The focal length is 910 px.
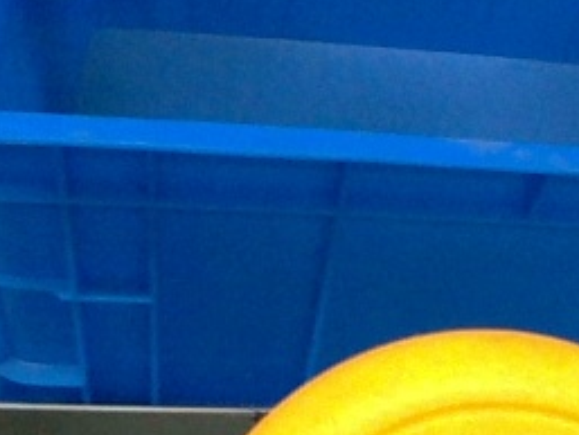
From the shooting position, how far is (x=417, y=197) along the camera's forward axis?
302 millimetres

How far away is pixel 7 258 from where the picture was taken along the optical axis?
319 mm

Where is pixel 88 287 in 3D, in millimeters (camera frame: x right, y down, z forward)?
(-72, 26, 330)

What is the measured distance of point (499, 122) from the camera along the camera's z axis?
22.85 inches

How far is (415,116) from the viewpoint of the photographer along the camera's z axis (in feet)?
1.89

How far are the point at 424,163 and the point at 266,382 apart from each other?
131mm

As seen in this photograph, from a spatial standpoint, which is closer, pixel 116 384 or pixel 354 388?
pixel 354 388

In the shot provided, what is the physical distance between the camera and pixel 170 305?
1.109ft

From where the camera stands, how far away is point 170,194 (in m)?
0.30

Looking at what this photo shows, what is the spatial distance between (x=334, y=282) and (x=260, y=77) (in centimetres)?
27.8

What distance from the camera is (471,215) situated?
309 millimetres

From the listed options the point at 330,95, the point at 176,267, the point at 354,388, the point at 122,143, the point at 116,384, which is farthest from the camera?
the point at 330,95

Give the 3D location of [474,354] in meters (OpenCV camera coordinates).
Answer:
(0.016, 0.012, 0.078)

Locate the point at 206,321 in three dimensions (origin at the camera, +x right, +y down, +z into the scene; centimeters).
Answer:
(-3.2, 4.0, 34.5)

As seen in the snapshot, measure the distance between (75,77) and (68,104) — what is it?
2.8cm

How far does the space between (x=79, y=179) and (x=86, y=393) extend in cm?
11.7

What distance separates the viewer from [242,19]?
59.8cm

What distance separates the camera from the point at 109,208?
0.30 metres

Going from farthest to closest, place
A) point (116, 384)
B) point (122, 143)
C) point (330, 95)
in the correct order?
point (330, 95) → point (116, 384) → point (122, 143)

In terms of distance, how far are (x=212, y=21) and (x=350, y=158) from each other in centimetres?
33.7

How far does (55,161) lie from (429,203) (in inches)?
4.77

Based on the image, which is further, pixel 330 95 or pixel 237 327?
pixel 330 95
